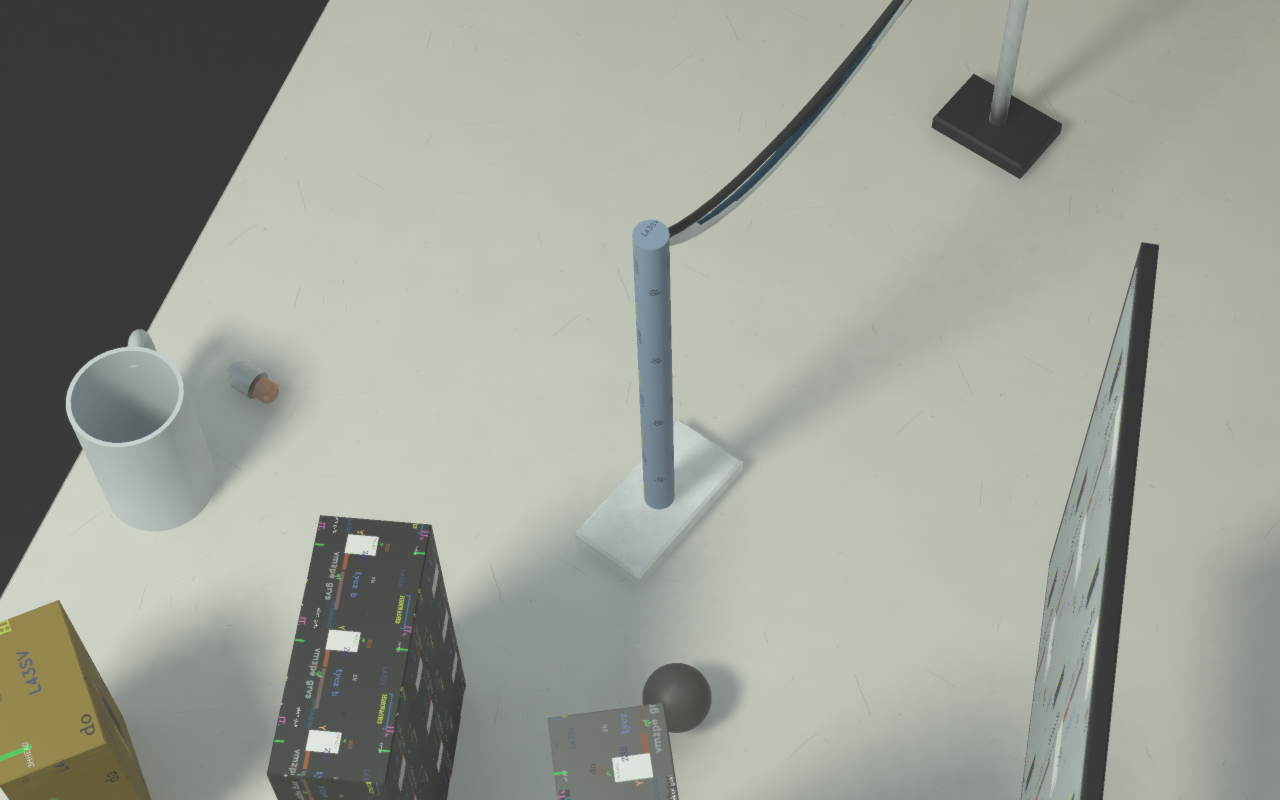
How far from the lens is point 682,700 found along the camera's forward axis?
1.359 meters

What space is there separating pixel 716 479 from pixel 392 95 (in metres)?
0.411

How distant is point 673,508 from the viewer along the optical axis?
145.7 cm

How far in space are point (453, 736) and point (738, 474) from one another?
26.2 cm

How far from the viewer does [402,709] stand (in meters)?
1.184

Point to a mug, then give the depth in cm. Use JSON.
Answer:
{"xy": [133, 409], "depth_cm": 147.3}

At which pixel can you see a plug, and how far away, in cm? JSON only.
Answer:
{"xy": [252, 381], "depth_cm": 151.0}

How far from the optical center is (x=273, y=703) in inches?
55.44

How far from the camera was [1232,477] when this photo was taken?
147.7cm

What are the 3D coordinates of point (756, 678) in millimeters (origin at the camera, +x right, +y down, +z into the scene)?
(73, 175, 1409)

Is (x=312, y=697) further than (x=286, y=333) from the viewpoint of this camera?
No

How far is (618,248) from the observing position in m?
1.584

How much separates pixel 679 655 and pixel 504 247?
13.38 inches

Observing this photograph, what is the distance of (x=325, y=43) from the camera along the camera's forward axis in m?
1.689

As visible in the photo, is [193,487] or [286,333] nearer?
[193,487]

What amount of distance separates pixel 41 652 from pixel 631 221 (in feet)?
1.799

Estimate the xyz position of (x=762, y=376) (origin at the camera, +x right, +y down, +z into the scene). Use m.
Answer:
(0.083, -0.016, 1.526)

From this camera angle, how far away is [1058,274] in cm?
156.4
